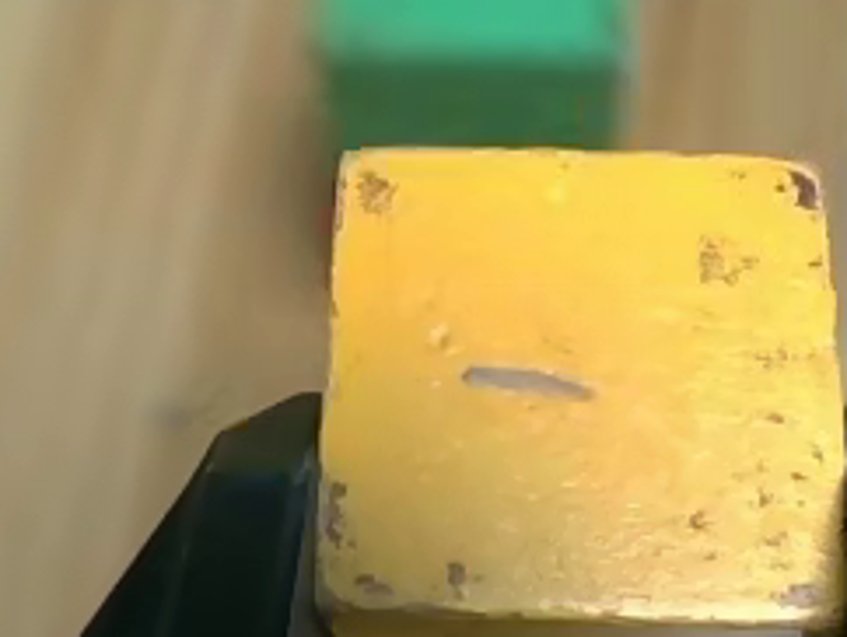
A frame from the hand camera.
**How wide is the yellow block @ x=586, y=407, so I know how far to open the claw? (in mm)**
41

